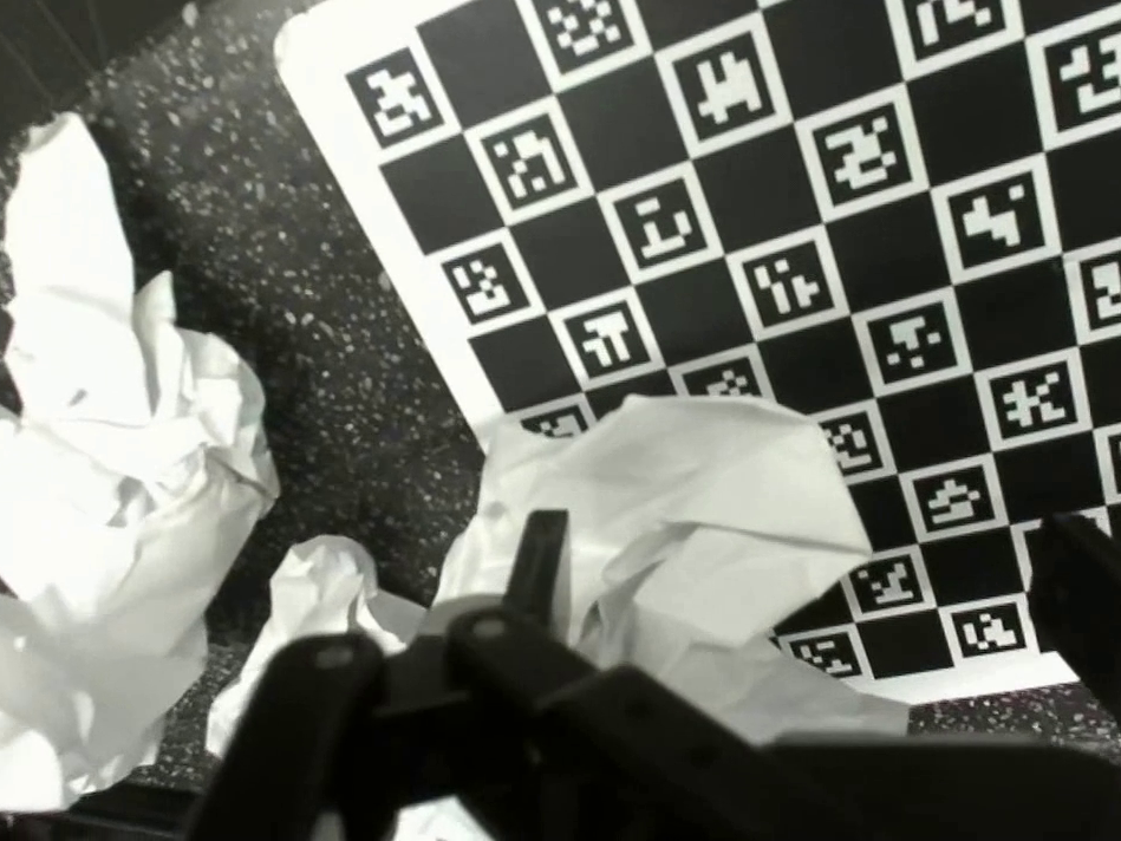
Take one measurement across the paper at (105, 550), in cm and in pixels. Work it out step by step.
Real size ≈ 13.9 cm
Opposite edges: (99, 789), (114, 201)
Apparent size = √((114 − 99)² + (789 − 201)²) = 588 px
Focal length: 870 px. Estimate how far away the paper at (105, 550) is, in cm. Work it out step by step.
Distance from the camera = focal length × real size / apparent size = 870 × 13.9 / 588 = 20.6 cm
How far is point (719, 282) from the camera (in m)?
0.175
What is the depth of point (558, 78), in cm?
16.0
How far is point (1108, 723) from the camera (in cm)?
23.8
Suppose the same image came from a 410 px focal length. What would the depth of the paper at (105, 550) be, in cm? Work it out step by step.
Distance from the camera = focal length × real size / apparent size = 410 × 13.9 / 588 = 9.7 cm
